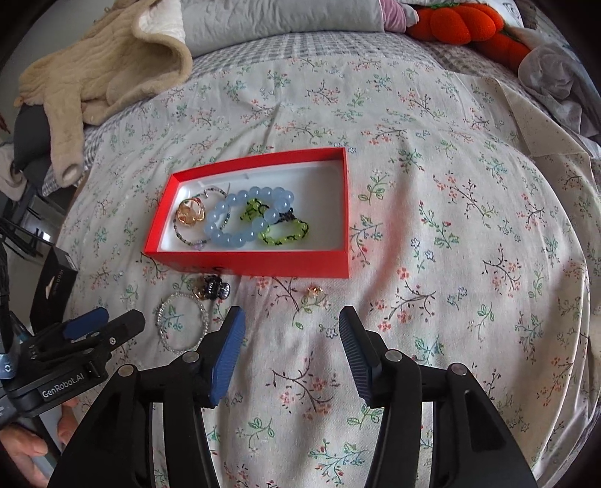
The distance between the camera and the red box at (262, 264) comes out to seventeen centimetres.
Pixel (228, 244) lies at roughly eighteen centimetres from the camera.
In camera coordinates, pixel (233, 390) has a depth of seventeen centimetres.
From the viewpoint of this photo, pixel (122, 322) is twelve centimetres away.
